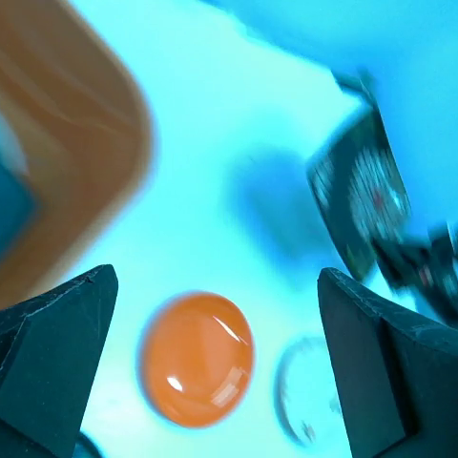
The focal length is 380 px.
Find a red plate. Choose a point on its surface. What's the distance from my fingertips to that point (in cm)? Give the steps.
Where the fingertips would meet: pixel (214, 274), depth ≈ 14.9 cm
Red plate: pixel (196, 359), depth ≈ 44.1 cm
Ahead = object depth - fingertip depth = 44.1 - 14.9 = 29.2 cm
Right of the fingertips ≈ -3.3 cm
Down from the fingertips ≈ 13.2 cm
Distance = √(ahead² + right² + down²) = √(29.2² + (-3.3)² + 13.2²) = 32.2 cm
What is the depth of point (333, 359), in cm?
12.9
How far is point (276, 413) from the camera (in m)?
0.504
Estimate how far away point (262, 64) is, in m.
0.634
